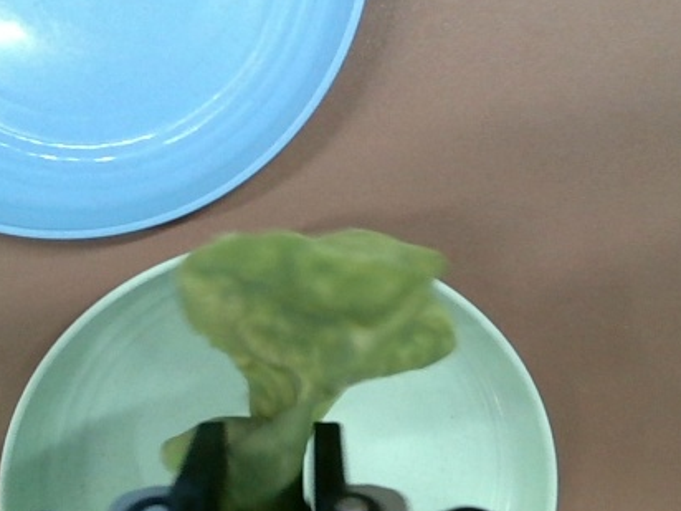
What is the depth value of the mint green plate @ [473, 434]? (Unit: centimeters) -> 24.7 cm
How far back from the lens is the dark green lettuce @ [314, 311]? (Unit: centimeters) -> 15.0 cm
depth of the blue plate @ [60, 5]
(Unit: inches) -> 8.4 in
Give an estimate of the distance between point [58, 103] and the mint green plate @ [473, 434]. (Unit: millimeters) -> 195 mm
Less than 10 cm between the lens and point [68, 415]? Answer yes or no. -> No
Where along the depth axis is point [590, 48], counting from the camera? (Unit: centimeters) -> 23.7 cm
